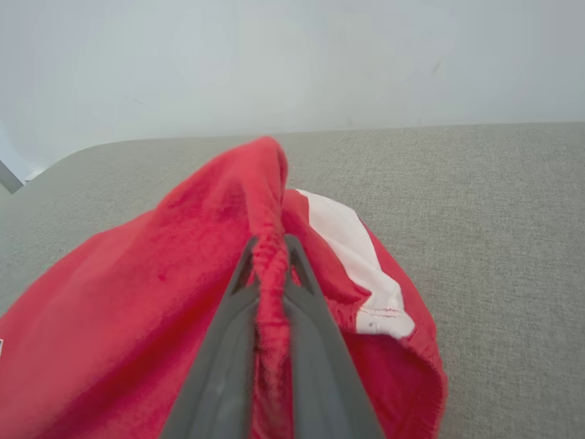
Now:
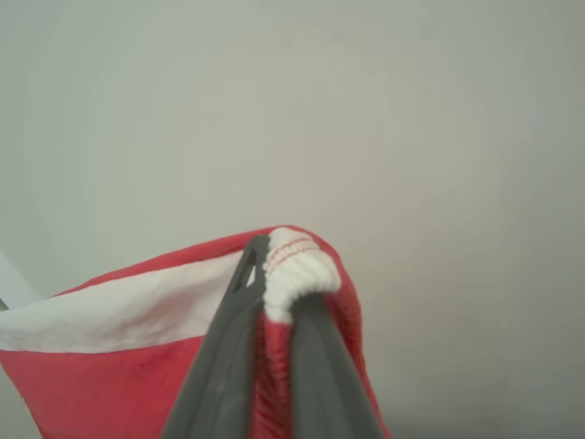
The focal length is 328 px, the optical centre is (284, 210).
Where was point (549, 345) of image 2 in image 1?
out of view
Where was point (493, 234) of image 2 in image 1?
out of view
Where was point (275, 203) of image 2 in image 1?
out of view
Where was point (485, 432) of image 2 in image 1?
[527, 80]
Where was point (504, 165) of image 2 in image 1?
out of view
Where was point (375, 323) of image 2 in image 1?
out of view
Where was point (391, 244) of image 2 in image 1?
out of view
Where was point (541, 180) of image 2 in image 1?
out of view
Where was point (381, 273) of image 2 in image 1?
out of view
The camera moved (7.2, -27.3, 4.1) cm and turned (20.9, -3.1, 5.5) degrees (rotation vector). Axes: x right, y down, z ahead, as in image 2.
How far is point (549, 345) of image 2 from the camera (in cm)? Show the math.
Match in image 1: out of view, so can't triangulate
Estimated depth ≈ 27.8 cm
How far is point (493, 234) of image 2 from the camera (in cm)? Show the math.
Match in image 1: out of view, so can't triangulate
Estimated depth ≈ 26.4 cm
